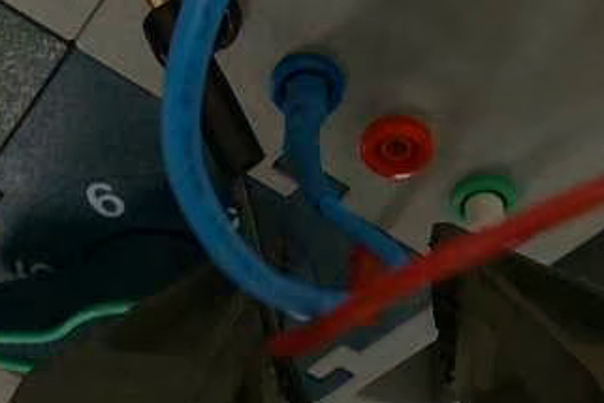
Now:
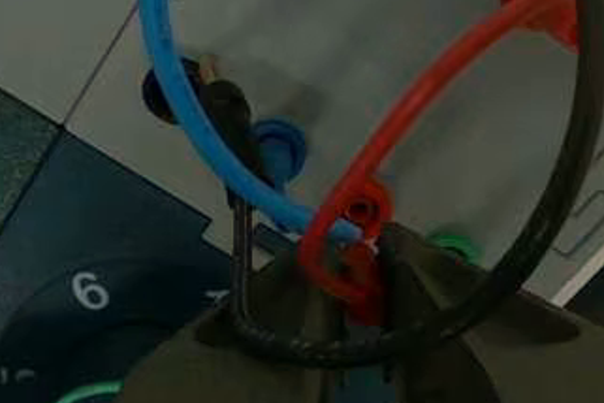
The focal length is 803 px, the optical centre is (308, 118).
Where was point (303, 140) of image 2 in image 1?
[342, 74]
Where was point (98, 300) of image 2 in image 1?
[114, 209]
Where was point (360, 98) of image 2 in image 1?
[409, 37]
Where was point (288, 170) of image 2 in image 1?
[323, 107]
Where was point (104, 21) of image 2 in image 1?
out of view
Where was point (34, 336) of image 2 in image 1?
[48, 235]
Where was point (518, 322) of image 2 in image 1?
on the gripper
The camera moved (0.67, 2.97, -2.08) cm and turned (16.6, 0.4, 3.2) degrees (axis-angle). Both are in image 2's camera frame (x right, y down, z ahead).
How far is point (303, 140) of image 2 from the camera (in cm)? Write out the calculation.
Match in image 1: (342, 74)
Lens distortion: small
With the camera's turn undone = (342, 74) rotated by (-16.6, -0.4, -3.2) degrees = (341, 308)
Parallax in y = 308 − 140 = 168 px
Pixels from centre = 308 − 118 = 190 px
Depth = (focal length × move down − pixels from centre × move ahead) ÷ parallax = (803 × 2.97 − 190 × (-2.08)) ÷ 168 = (2384.91 − (-395.2)) ÷ 168 = 2780.11 ÷ 168 = 16.5 cm
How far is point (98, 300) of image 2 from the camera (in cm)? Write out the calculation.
Match in image 1: (114, 209)
Lens distortion: small
With the camera's turn undone = (114, 209) rotated by (-16.6, -0.4, -3.2) degrees = (105, 473)
Parallax in y = 473 − 300 = 173 px
Pixels from centre = 473 − 118 = 355 px
Depth = (focal length × move down − pixels from centre × move ahead) ÷ parallax = (803 × 2.97 − 355 × (-2.08)) ÷ 173 = (2384.91 − (-738.4)) ÷ 173 = 3123.31 ÷ 173 = 18.1 cm
